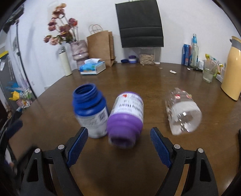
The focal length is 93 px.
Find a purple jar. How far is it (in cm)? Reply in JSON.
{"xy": [126, 118], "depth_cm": 13.7}
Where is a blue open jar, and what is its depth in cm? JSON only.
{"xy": [90, 111], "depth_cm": 14.0}
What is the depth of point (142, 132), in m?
0.176
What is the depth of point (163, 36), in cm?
45.1
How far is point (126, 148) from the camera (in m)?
0.154
